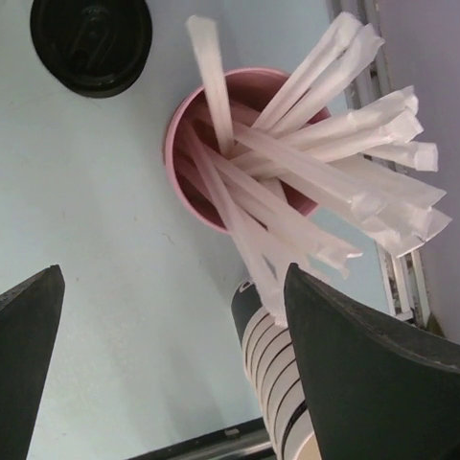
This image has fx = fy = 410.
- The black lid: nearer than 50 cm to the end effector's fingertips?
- Yes
